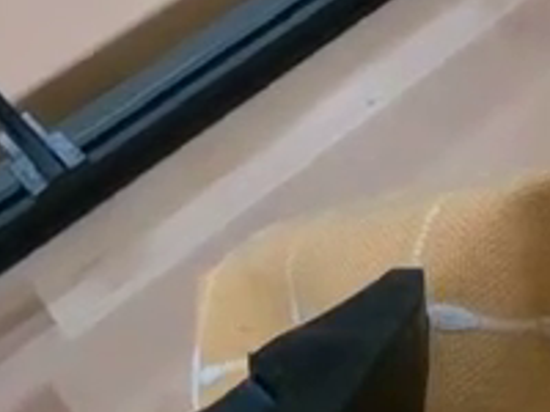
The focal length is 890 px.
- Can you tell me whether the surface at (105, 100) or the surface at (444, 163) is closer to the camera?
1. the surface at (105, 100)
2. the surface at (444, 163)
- 2
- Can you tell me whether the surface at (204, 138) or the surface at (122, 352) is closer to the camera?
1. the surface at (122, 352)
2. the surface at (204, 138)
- 1
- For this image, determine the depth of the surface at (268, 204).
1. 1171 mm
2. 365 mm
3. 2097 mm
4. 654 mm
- 2
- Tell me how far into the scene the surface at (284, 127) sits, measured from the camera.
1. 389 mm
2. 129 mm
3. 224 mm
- 1
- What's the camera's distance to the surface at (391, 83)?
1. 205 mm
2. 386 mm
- 2
